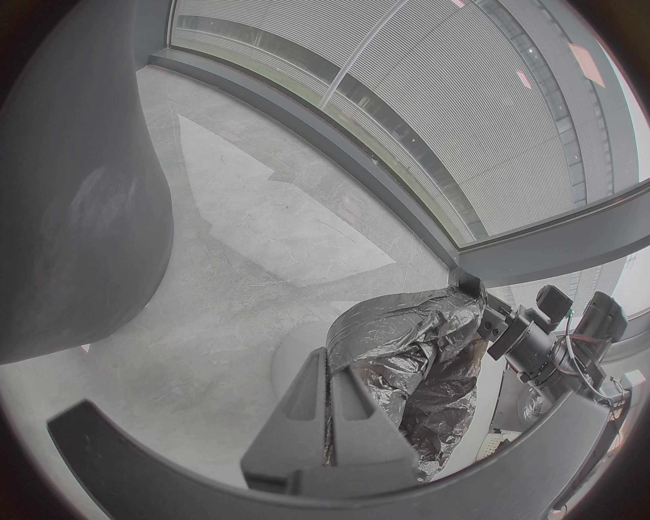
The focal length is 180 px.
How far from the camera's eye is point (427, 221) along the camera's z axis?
51.2 cm

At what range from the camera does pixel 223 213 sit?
0.913 feet

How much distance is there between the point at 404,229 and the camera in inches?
19.85

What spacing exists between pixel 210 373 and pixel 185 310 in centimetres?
10.9

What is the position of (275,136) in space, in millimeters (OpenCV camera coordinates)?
(-116, -291, 346)

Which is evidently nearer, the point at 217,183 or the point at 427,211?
the point at 217,183

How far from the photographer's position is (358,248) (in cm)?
40.1

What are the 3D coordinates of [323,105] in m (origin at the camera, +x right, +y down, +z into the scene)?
(-0.005, -0.408, 0.364)

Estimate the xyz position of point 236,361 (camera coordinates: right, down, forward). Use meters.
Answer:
(-0.144, 0.164, 0.245)

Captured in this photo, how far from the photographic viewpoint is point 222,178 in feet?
0.932

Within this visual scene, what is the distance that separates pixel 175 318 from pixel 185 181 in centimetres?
23.9

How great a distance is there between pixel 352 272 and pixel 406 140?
1.212ft

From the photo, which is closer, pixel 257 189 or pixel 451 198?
pixel 257 189

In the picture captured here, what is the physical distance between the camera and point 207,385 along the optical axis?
0.697ft

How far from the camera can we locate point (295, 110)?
0.337 m

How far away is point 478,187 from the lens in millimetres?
377

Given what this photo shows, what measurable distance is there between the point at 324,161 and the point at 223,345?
44.1 cm

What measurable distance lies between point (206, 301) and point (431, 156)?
60.1 centimetres

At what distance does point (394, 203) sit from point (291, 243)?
32.6cm

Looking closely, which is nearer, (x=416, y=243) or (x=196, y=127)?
(x=196, y=127)

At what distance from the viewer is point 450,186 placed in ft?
1.398
